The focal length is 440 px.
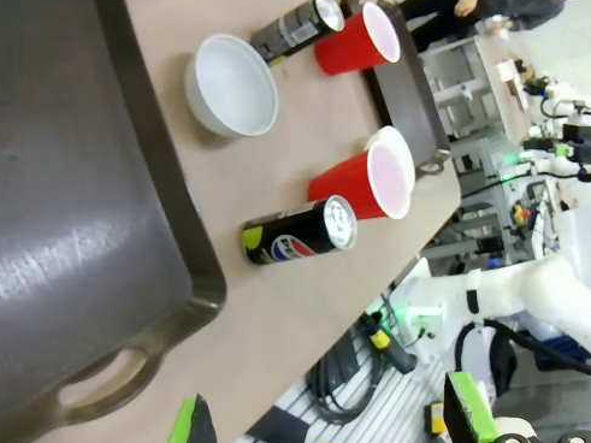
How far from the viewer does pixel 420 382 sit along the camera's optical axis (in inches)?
46.56

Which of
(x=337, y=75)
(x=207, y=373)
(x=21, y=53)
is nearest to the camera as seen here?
(x=21, y=53)

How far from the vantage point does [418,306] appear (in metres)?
1.147

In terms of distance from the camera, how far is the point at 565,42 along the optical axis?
3544mm

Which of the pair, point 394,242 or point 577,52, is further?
point 577,52

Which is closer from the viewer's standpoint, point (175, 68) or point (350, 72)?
point (175, 68)

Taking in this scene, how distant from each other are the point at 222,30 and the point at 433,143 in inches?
24.25

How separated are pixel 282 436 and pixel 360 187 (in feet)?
1.436

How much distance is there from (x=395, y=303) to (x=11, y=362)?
99.1cm

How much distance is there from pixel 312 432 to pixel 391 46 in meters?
0.712

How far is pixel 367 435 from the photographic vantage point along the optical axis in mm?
912

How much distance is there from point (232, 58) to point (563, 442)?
0.480m

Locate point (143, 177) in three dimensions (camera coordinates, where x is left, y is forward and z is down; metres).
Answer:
(0.143, 0.395, -0.042)

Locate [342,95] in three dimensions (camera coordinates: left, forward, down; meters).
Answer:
(-0.081, 0.736, -0.219)

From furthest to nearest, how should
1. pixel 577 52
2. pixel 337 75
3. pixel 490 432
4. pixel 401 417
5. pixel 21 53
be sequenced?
pixel 577 52, pixel 401 417, pixel 337 75, pixel 21 53, pixel 490 432

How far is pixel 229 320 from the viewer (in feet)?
1.495

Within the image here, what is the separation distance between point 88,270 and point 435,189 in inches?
35.05

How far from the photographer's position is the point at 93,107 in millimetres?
361

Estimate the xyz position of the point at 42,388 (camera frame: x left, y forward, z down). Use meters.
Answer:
(0.194, 0.279, 0.127)

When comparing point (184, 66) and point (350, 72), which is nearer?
point (184, 66)

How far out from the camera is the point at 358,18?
1.972ft

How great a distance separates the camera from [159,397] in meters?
0.362

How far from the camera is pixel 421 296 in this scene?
1.167 meters
